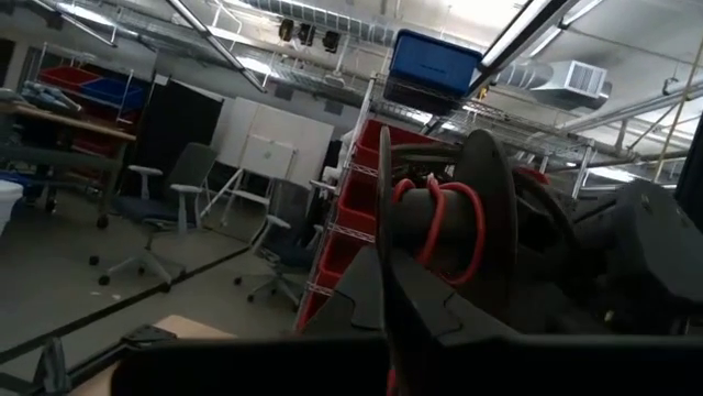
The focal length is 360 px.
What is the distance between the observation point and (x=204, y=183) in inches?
112.44

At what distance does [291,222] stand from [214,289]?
850mm

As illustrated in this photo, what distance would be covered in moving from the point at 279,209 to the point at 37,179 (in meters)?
2.051

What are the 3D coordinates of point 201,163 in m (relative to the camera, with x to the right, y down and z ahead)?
(-1.246, -0.309, 2.900)

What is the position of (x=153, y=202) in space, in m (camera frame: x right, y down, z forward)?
(-1.607, 0.015, 2.830)

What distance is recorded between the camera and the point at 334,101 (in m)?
5.146

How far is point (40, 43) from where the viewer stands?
4.690 metres

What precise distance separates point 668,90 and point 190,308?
4.533 metres

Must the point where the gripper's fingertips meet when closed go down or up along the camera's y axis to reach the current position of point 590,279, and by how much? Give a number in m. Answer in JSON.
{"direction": "down", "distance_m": 0.029}

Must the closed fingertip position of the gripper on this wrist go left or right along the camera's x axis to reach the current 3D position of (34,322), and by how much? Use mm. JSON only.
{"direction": "left", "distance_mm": 1623}

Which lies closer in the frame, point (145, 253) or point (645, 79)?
point (145, 253)

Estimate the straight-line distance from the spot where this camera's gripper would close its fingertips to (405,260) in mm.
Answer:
18

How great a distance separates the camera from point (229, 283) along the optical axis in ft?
10.238

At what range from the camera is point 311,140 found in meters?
4.771

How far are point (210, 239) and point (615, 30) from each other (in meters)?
4.599

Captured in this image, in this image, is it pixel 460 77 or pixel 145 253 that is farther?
pixel 145 253

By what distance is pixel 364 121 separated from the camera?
6.524ft

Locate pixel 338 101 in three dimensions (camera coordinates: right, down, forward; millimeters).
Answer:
(-215, -1435, 5138)

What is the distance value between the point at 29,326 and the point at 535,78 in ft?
13.849

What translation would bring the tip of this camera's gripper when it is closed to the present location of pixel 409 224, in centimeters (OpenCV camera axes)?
(1.1, -1.0, 2.4)

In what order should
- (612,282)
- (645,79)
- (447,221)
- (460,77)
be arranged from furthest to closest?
(645,79) > (460,77) > (612,282) > (447,221)

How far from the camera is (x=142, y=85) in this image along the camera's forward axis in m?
4.233

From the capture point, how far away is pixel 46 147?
305.2 centimetres

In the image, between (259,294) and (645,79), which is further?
(645,79)

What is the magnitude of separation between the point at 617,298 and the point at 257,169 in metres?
4.804

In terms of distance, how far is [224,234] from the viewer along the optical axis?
4.592 meters

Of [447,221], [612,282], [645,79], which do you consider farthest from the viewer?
[645,79]
